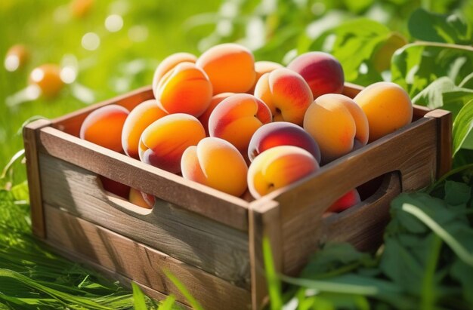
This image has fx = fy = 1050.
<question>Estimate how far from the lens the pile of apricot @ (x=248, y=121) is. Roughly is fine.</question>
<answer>about 86 centimetres</answer>
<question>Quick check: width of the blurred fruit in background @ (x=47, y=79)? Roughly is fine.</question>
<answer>about 4 centimetres</answer>
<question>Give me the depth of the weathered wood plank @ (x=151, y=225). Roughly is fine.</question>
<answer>about 86 centimetres</answer>
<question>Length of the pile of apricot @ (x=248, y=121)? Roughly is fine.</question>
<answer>about 28 centimetres</answer>
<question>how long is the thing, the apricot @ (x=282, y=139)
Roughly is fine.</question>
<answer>about 5 centimetres</answer>
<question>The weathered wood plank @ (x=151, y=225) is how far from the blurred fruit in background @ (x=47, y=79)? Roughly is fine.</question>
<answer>about 49 centimetres</answer>
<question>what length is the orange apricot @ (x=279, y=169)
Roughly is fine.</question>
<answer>about 5 centimetres</answer>
